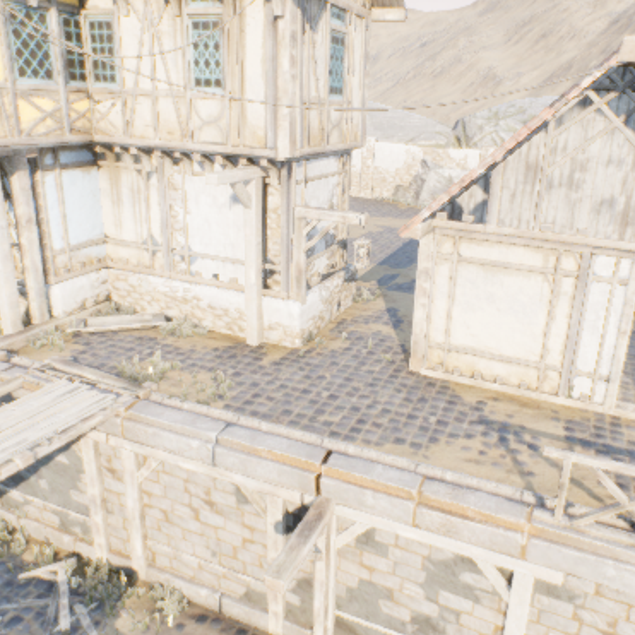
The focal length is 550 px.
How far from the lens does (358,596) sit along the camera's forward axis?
855 cm

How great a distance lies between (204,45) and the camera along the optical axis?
32.7ft

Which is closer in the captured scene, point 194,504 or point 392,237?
point 194,504

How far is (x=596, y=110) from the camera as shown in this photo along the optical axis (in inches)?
309

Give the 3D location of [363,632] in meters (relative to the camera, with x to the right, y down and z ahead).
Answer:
(0.76, 4.79, 8.76)

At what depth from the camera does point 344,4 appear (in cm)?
1089

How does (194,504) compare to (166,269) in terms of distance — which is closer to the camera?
(194,504)

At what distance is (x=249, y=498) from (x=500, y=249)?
5.83 meters

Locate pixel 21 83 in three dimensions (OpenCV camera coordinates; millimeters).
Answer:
(-5295, -4275, 10168)

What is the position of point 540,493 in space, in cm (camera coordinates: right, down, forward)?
(308, 240, 744)

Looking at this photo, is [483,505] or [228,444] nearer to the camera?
[483,505]

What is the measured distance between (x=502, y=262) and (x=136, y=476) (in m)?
7.20

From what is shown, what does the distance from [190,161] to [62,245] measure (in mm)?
3434

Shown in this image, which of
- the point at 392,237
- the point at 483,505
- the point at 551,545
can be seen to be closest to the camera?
the point at 551,545

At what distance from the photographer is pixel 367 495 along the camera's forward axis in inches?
303

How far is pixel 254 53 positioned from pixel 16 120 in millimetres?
4454

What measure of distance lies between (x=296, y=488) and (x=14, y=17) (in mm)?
9342

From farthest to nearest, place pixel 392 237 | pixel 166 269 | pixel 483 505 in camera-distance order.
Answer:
pixel 392 237, pixel 166 269, pixel 483 505

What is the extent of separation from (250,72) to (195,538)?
26.7 ft

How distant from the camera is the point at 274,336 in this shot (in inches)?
472

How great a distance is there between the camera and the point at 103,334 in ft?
40.8

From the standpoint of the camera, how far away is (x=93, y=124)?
1165 centimetres

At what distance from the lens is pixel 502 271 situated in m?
9.43
